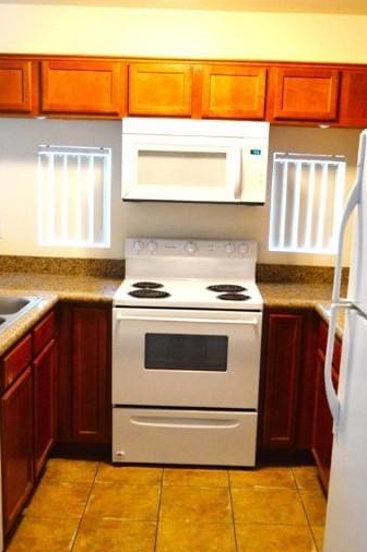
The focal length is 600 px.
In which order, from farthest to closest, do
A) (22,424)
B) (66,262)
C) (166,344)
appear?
(66,262), (166,344), (22,424)

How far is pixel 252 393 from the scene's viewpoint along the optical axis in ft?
10.1

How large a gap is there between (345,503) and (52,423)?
72.4 inches

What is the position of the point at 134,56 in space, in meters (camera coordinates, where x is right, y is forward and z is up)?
(-0.25, 3.11, 1.14)

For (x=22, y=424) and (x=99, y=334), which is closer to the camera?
(x=22, y=424)

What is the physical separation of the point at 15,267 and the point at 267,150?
1657 mm

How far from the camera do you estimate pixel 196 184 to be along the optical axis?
3166 mm

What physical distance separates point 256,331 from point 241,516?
0.88 m

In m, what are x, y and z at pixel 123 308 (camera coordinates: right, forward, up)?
(-0.30, 3.02, -0.16)

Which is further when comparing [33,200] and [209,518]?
[33,200]

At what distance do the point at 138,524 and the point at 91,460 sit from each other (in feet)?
2.23

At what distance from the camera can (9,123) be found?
138 inches

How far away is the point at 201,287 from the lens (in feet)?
11.0

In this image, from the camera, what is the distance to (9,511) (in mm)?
2334

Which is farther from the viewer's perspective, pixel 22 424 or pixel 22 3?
pixel 22 3

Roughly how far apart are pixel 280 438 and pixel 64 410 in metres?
1.16

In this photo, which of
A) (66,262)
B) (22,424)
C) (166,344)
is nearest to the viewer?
(22,424)

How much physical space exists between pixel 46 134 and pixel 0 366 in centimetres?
178

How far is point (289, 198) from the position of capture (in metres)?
3.57

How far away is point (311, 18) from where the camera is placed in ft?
11.0

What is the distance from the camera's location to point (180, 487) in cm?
296

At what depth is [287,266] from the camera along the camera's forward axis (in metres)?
3.60

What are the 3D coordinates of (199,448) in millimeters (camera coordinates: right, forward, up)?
(84, 3137, -918)
